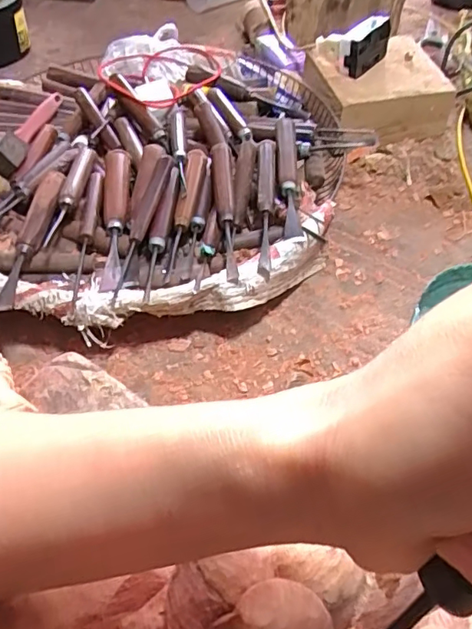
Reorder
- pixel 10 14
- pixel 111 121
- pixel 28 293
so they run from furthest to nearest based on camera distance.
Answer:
1. pixel 10 14
2. pixel 111 121
3. pixel 28 293

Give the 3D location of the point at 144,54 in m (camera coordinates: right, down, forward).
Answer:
(-0.130, -0.370, 0.753)

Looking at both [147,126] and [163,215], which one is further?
[147,126]

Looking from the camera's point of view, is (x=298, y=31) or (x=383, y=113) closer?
(x=383, y=113)

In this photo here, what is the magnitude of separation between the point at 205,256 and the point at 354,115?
0.994 feet

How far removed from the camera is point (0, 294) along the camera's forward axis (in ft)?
1.580

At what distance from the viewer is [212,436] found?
0.129 metres

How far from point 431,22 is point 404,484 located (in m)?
1.051

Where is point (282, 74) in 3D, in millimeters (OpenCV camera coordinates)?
(65, -344, 765)

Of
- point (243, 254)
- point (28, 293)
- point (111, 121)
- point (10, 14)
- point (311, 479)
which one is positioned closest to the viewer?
point (311, 479)

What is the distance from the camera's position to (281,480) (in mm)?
120

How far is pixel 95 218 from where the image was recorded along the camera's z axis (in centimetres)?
55.2

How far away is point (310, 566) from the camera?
0.184m

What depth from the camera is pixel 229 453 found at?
0.412 feet

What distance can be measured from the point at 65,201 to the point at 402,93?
44.1 cm

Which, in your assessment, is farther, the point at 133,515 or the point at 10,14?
the point at 10,14

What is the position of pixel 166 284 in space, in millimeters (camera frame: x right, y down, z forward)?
(-65, -28, 497)

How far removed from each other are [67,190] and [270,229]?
212 mm

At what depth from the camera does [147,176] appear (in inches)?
21.86

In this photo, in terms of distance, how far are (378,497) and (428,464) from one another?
1.3 centimetres

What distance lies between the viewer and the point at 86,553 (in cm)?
14.7

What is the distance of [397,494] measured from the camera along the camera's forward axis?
10.2 centimetres

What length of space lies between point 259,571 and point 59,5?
119.5cm
